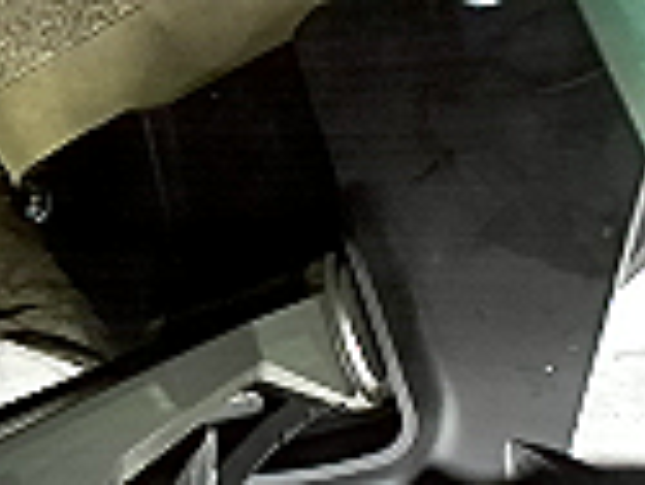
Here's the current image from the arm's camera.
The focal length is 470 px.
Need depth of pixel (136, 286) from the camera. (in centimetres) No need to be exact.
49 cm.
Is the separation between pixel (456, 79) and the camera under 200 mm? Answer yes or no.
No.
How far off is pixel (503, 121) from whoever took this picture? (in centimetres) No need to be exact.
38 cm.
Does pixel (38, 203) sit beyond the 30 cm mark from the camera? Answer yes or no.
Yes.
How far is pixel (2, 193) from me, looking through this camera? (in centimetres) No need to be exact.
33 cm.
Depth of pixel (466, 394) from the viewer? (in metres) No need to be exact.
0.37 m.
